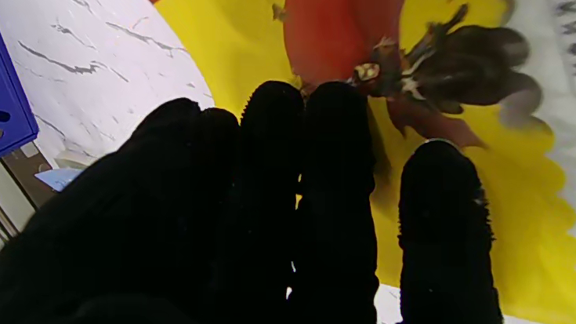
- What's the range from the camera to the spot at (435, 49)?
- The distance from the camera to the spot at (435, 49) is 103 millimeters.
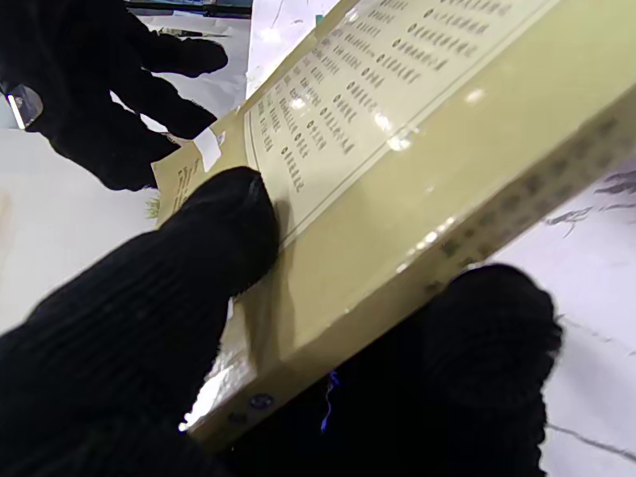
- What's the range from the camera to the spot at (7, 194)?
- The distance from the camera to the spot at (7, 194) is 882 millimeters.
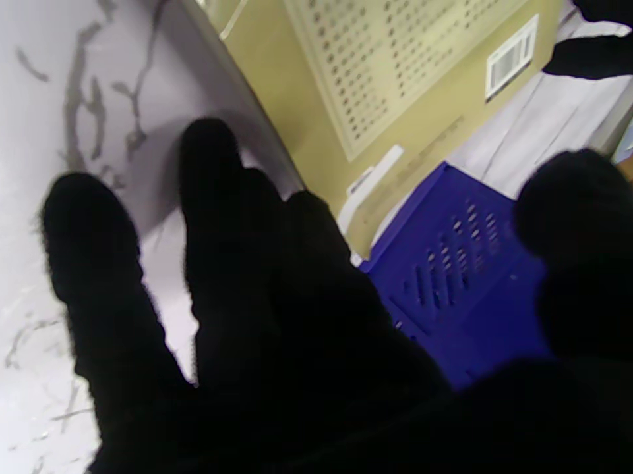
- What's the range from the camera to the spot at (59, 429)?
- The distance from the camera to the spot at (59, 429) is 138 millimeters.
